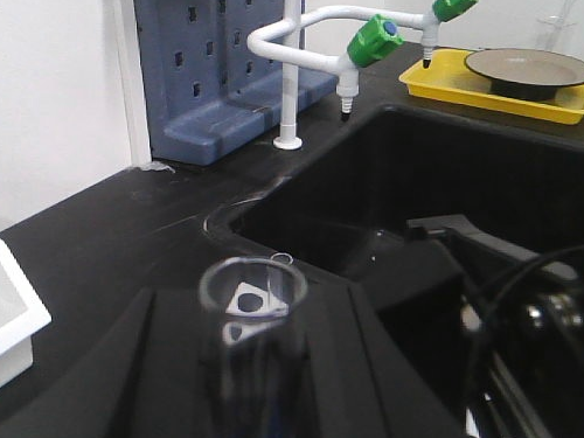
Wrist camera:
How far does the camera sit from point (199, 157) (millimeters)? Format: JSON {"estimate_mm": 801}
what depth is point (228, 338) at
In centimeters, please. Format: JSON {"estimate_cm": 9.2}
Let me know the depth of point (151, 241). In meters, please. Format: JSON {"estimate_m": 0.669}
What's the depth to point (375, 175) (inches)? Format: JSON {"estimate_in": 41.3}
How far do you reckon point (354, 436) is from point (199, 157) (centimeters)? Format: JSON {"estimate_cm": 73.7}
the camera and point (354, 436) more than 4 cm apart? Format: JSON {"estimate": true}
